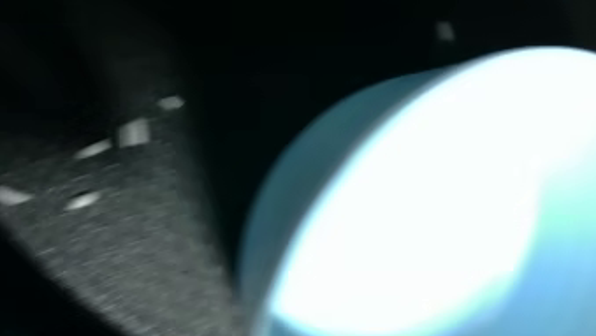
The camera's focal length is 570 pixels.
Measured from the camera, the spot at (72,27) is 11.8 centimetres away.
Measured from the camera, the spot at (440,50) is 15.4 centimetres away.
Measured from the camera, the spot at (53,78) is 11.9 centimetres away.
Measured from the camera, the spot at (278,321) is 15.4 centimetres away.
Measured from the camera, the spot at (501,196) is 17.5 centimetres away.
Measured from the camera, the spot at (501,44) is 16.1 centimetres away.
